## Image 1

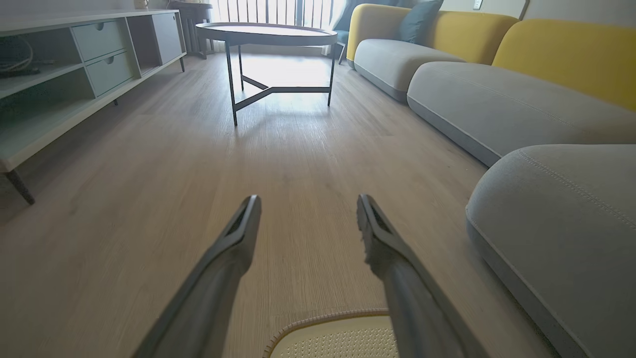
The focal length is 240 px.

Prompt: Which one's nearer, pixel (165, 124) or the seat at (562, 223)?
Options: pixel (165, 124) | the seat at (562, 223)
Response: the seat at (562, 223)

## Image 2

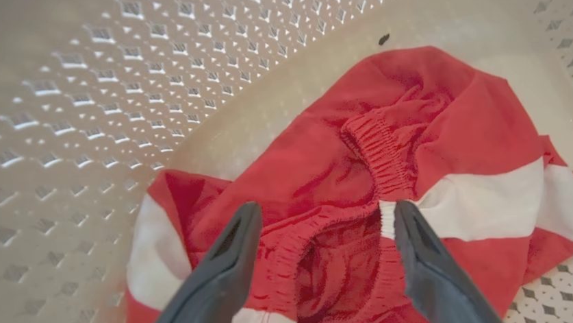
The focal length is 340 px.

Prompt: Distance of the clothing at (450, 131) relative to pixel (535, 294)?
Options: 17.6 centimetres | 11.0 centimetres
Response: 11.0 centimetres

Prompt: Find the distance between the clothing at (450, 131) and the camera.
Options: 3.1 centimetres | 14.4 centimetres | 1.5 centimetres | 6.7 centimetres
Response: 14.4 centimetres

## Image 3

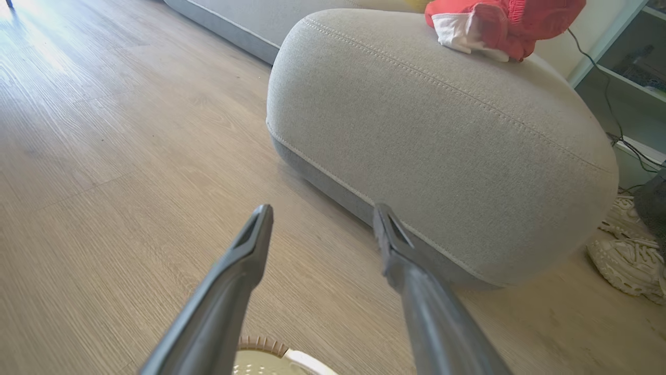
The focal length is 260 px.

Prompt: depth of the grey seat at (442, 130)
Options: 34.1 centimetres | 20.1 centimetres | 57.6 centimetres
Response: 34.1 centimetres

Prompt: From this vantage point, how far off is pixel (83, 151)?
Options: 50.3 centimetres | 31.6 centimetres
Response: 50.3 centimetres

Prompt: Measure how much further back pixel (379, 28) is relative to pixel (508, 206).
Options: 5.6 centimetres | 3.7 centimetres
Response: 5.6 centimetres

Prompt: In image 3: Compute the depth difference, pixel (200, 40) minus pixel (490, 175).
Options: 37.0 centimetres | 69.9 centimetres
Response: 69.9 centimetres

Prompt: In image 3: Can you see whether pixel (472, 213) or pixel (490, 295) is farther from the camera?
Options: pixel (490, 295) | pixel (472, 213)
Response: pixel (490, 295)

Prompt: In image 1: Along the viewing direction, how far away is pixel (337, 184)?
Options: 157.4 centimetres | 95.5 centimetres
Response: 95.5 centimetres

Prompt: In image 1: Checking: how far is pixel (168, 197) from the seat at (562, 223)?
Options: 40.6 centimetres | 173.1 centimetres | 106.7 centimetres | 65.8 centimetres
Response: 106.7 centimetres

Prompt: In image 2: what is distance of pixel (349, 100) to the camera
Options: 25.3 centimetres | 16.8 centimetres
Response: 16.8 centimetres

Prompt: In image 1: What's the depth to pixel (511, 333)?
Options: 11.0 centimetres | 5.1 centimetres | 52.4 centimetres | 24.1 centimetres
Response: 52.4 centimetres

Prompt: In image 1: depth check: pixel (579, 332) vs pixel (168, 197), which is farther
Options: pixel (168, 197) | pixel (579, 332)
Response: pixel (168, 197)

